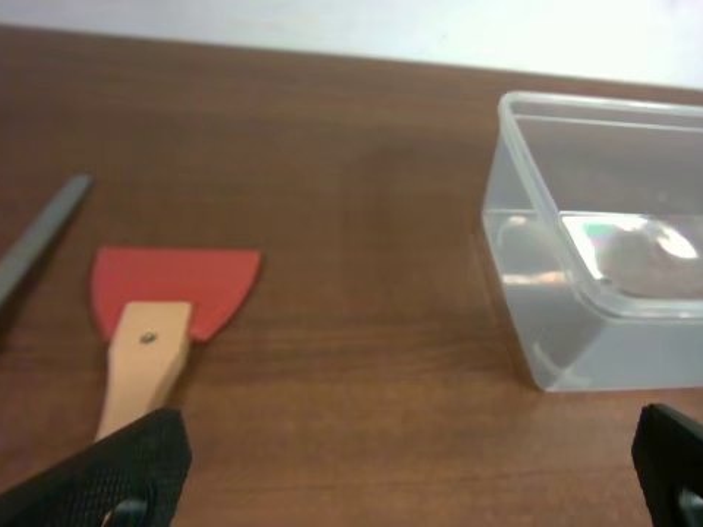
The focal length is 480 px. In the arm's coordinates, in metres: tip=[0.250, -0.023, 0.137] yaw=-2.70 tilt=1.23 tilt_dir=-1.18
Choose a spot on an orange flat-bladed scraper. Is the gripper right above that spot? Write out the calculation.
Orange flat-bladed scraper: at (167, 292)
Going straight down, the gripper lands: below the picture
Gap right in the picture ≈ -0.126 m
Gap up in the picture ≈ 0.140 m
Picture right, in the arm's axes = (cos(yaw), sin(yaw)) = (cos(-2.70), sin(-2.70)) = (-0.904, -0.427)
Picture up, in the arm's axes = (-sin(yaw), cos(yaw)) = (0.427, -0.904)
Move = gap right × picture right + gap up × picture up = -0.126 × (-0.904, -0.427) + 0.140 × (0.427, -0.904) = (0.174, -0.073) m
Target = tip + move = (0.250, -0.023) + (0.174, -0.073) = (0.424, -0.096) m
Length of the move = √(0.174² + (-0.073)²) = 0.189 m
Lined up (within 0.02 m)? 0.189 ≥ 0.02, so no
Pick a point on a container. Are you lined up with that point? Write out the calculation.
Container: at (681, 218)
Going straight down, the gripper lands: below the picture
Gap right in the picture ≈ 0.256 m
Gap up in the picture ≈ 0.275 m
Picture right, in the arm's axes = (cos(yaw), sin(yaw)) = (cos(-2.70), sin(-2.70)) = (-0.904, -0.427)
Picture up, in the arm's axes = (-sin(yaw), cos(yaw)) = (0.427, -0.904)
Move = gap right × picture right + gap up × picture up = 0.256 × (-0.904, -0.427) + 0.275 × (0.427, -0.904) = (-0.114, -0.358) m
Target = tip + move = (0.250, -0.023) + (-0.114, -0.358) = (0.136, -0.381) m
Length of the move = √((-0.114)² + (-0.358)²) = 0.376 m
Lined up (within 0.02 m)? 0.376 ≥ 0.02, so no
